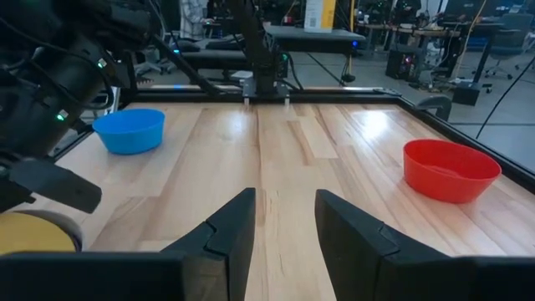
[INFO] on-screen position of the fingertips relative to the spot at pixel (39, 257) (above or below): above
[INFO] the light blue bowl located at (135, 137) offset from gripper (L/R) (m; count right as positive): -0.23
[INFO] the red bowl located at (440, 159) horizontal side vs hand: right
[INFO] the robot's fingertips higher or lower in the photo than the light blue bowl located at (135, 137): lower
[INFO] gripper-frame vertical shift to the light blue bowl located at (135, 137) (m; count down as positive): 0.08
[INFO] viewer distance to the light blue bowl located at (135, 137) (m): 0.45
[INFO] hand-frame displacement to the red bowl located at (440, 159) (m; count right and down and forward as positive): 0.27, 0.11, 0.30
